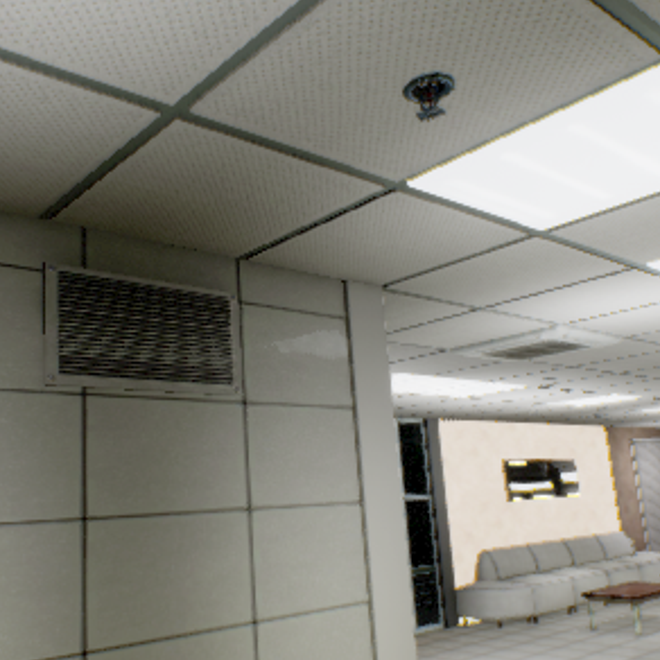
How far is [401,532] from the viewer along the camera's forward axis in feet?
12.8

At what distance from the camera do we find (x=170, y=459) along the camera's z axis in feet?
9.89

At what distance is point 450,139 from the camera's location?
2.49 m

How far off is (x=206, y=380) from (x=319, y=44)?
1.71 metres

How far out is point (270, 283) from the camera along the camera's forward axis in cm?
364

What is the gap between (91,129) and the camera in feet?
7.11

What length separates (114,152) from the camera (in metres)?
2.32

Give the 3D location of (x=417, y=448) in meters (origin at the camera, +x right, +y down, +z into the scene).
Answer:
(1.36, 1.96, 12.15)

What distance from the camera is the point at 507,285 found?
14.4 ft

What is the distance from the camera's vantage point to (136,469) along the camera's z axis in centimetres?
289

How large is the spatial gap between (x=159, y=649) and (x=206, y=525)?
531mm

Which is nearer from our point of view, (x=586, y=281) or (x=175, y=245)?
(x=175, y=245)

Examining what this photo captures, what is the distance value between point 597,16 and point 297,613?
104 inches

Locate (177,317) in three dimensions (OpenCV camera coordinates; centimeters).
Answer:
(-69, -5, 316)

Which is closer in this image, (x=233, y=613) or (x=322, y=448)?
(x=233, y=613)

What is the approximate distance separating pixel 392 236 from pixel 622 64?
1.36 m

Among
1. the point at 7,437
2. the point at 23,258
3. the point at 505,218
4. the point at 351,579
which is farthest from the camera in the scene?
the point at 351,579

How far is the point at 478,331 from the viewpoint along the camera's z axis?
5.61 metres

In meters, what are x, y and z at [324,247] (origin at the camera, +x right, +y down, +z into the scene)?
(-0.04, -0.39, 3.44)

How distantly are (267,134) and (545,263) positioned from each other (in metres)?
2.16

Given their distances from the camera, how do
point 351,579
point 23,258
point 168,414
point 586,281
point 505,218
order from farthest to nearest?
point 586,281, point 351,579, point 505,218, point 168,414, point 23,258

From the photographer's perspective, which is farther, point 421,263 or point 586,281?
point 586,281

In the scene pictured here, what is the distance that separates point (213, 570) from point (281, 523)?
0.44 meters
